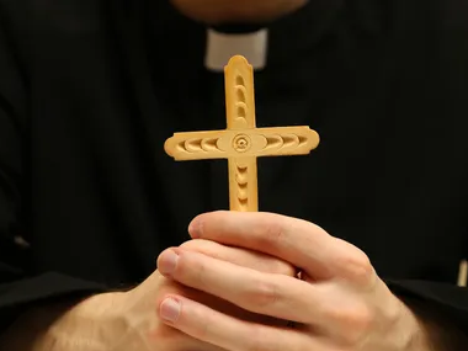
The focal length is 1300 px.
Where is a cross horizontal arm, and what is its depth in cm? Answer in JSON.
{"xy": [242, 143], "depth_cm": 71.7}
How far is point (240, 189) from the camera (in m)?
0.716
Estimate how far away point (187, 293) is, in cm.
70.1
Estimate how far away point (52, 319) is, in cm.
78.1
